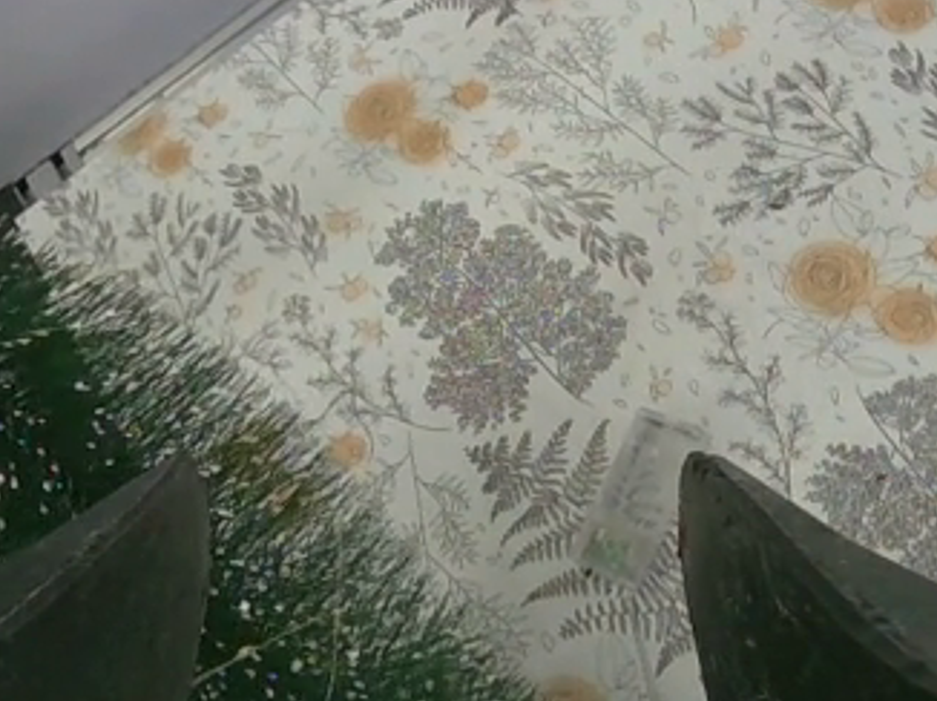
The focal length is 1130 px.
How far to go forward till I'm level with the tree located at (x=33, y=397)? 7 cm
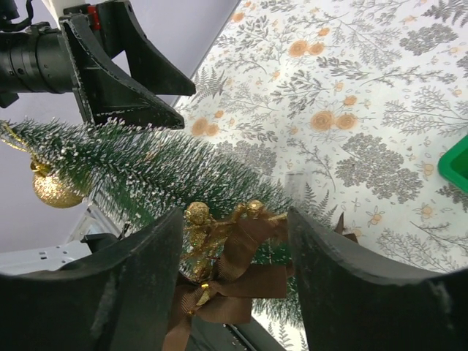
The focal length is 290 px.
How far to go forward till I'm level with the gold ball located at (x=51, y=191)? 4 cm
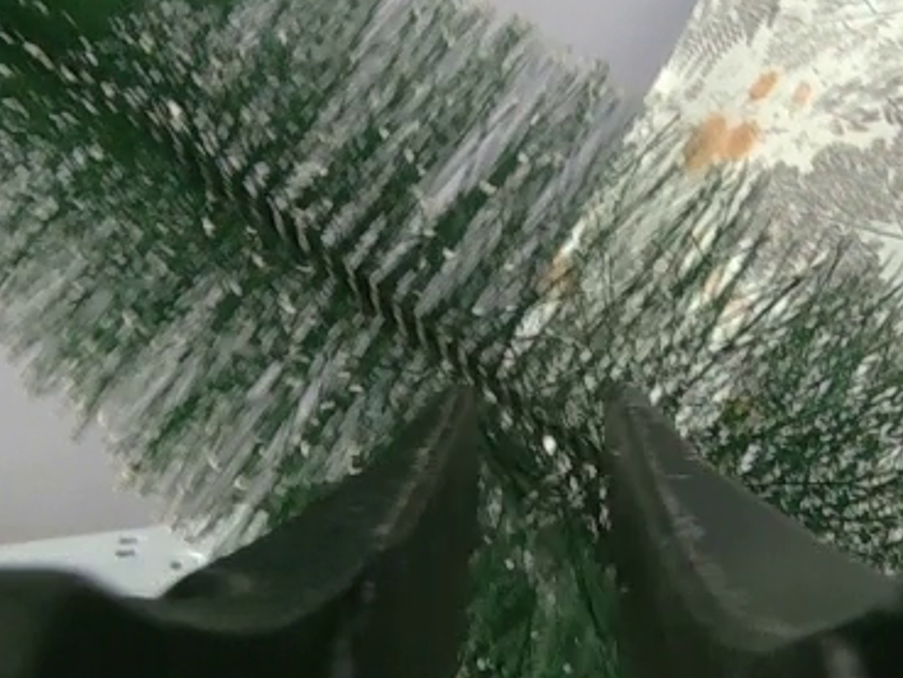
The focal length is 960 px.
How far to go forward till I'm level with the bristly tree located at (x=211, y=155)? 4 cm
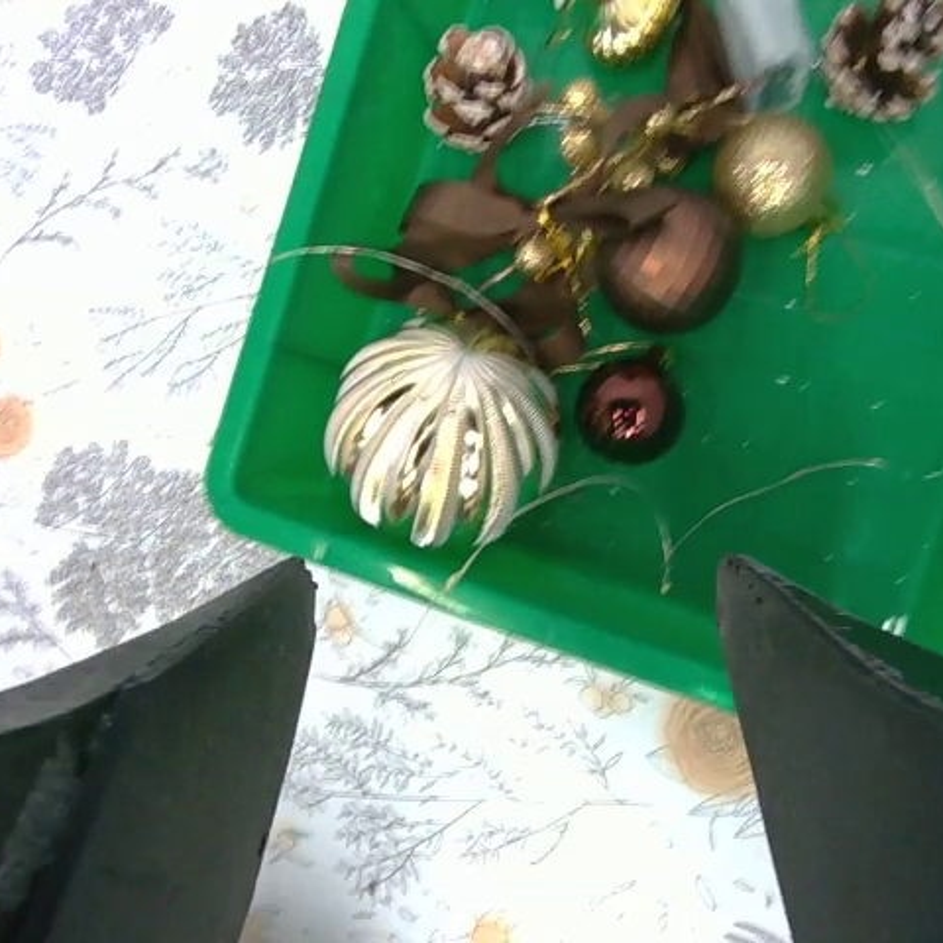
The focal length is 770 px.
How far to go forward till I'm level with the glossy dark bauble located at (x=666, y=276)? 12 cm
